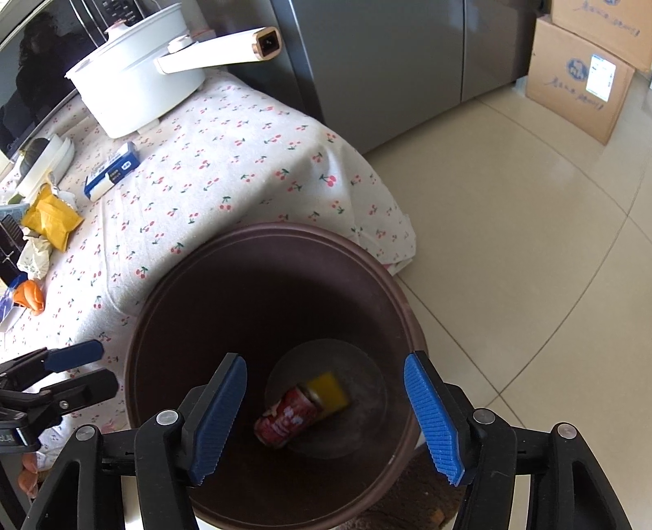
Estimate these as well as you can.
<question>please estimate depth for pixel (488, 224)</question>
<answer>Maybe 48.5 cm.</answer>
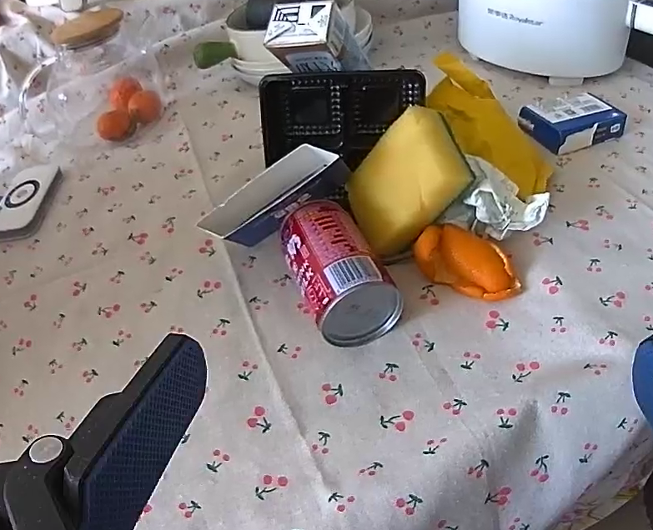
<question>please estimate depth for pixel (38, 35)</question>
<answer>Maybe 54.7 cm.</answer>
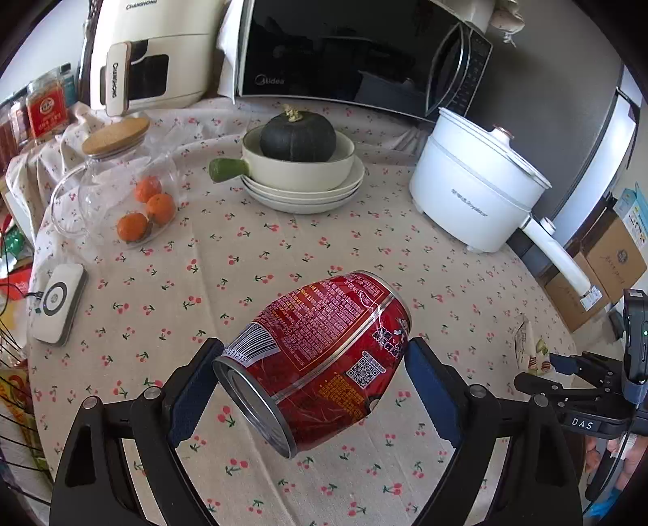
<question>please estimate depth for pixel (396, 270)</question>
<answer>Maybe 28.2 cm.</answer>
